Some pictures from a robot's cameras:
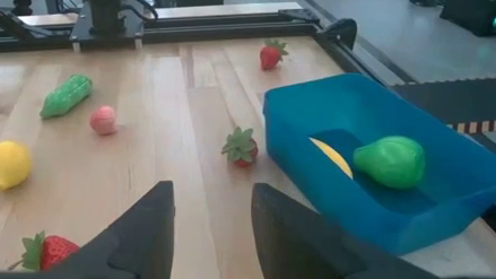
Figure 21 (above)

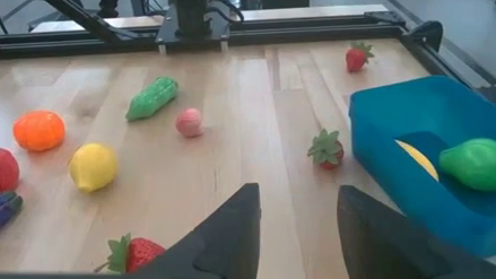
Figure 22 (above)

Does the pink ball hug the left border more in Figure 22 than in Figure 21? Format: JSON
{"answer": "no"}
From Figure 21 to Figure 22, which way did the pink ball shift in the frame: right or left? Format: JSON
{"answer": "right"}
